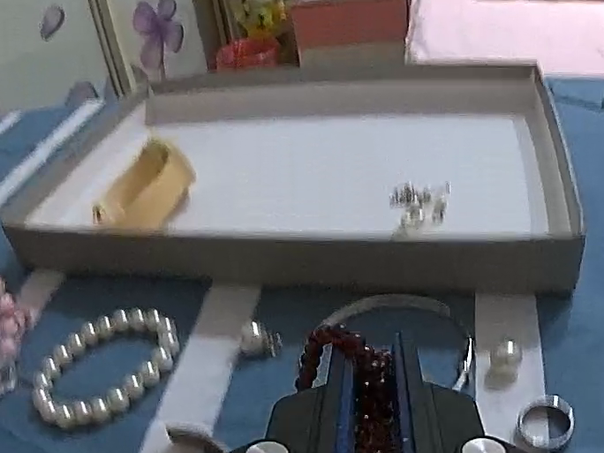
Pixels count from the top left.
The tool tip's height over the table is 7.6 cm.
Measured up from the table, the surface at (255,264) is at 1.6 cm.
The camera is 18.2 cm above the table.
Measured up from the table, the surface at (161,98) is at 1.9 cm.
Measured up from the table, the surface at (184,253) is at 2.1 cm.
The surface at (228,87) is 2.3 cm above the table.
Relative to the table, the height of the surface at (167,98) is 1.9 cm.
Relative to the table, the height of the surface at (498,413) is 0.0 cm.
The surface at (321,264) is 1.8 cm above the table.
